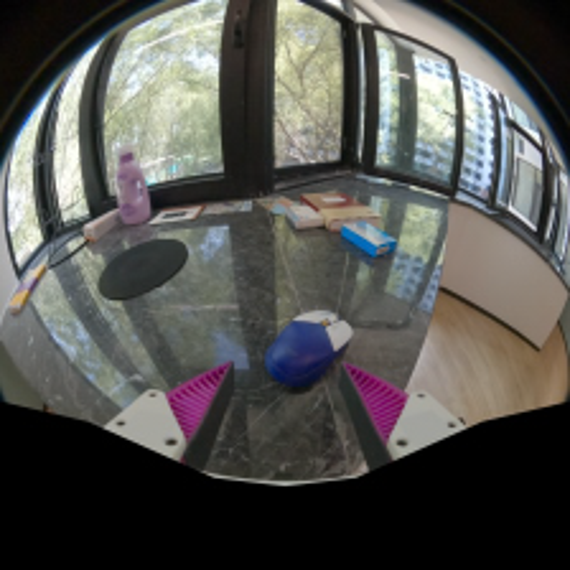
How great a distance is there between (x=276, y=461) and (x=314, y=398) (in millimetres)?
77

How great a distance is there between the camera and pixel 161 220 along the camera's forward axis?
57.5cm

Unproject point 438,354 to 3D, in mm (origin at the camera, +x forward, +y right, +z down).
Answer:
(1199, 1054, 485)

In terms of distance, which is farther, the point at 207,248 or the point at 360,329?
the point at 207,248

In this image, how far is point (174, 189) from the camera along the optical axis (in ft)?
2.068

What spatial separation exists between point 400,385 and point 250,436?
0.167 metres

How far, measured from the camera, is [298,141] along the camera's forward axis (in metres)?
0.787

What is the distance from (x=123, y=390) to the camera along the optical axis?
0.604 ft

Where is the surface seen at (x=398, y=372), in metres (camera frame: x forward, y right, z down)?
(0.218, 0.130, 0.102)

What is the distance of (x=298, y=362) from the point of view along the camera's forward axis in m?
0.200

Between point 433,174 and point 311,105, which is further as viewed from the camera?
point 433,174

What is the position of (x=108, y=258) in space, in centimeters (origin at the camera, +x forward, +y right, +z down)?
(41.8, -44.2, -6.5)

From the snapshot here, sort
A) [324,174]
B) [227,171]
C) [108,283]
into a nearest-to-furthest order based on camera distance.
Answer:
[108,283] → [227,171] → [324,174]

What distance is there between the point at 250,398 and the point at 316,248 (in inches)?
12.36

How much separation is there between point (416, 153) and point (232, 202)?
108.7cm

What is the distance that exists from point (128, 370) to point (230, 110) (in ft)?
2.190

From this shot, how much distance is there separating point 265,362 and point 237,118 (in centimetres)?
64.0

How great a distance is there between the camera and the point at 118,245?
0.467 meters

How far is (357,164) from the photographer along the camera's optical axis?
42.85 inches

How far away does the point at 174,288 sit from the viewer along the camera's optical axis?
1.090ft

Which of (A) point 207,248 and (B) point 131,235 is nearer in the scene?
(A) point 207,248

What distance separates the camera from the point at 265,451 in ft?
0.511

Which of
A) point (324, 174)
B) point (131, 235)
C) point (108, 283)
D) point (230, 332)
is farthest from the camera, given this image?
point (324, 174)
